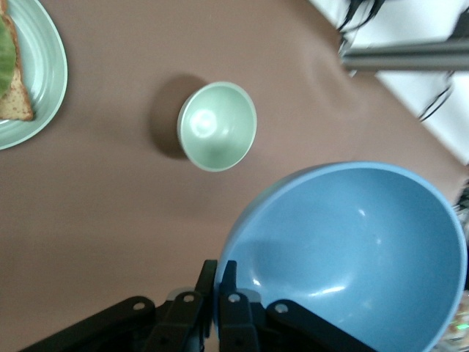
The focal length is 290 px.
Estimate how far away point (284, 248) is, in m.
0.181
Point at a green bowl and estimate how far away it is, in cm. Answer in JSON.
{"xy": [217, 121], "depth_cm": 47.6}
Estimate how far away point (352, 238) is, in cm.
18.0
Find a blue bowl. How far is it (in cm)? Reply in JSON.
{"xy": [357, 241], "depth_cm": 18.1}
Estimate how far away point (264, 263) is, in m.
0.181
